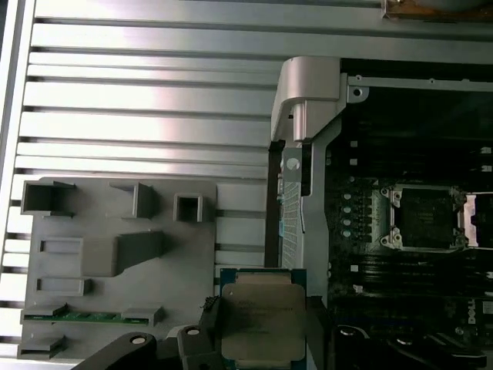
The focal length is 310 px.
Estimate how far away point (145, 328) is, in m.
0.334
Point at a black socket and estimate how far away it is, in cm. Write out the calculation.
Pixel: (424, 220)
Endpoints: (423, 246), (425, 189)
Apparent size = sqrt((425 - 423)^2 + (246 - 189)^2) = 57 px
Physical size: about 6.3 cm
Distance from the camera = focal length * physical size / apparent size = 310 * 6.3 / 57 = 34.3 cm
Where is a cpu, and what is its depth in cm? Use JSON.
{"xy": [262, 316], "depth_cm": 15.1}
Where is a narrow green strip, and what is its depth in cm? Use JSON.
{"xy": [93, 316], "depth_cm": 33.3}
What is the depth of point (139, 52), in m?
0.386
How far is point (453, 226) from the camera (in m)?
0.335
